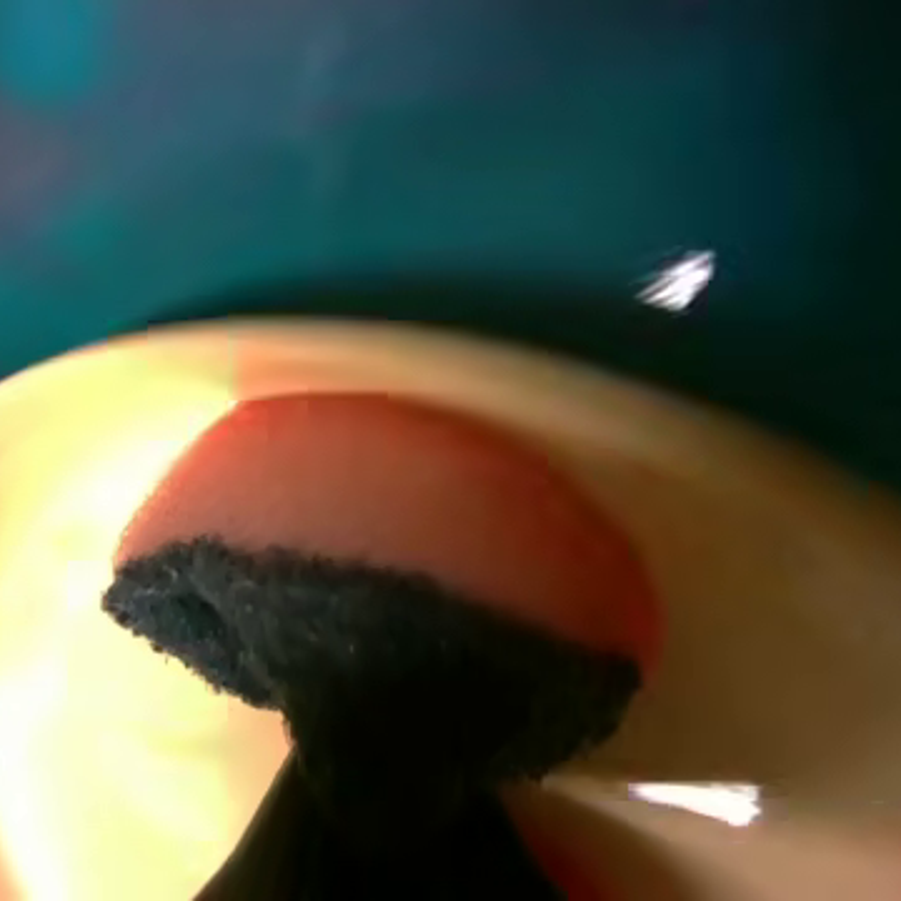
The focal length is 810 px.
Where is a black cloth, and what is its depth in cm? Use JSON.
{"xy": [366, 656], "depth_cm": 6.6}
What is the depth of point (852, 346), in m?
0.072
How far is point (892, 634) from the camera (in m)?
0.075
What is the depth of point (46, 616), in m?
0.124
